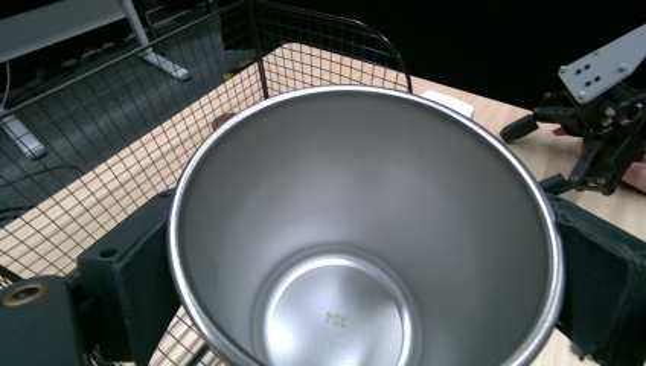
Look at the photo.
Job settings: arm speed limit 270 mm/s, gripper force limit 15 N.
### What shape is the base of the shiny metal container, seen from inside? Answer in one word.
Circular

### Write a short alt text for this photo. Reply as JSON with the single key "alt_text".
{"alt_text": "View from above into an empty metal container held between dark gripper fingers, with a black wire basket and a wooden surface behind it."}

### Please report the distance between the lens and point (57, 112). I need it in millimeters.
1693 millimetres.

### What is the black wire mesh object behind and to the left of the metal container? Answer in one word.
Basket

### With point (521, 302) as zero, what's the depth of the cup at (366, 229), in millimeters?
43 millimetres.

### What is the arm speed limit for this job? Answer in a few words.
270 mm/s

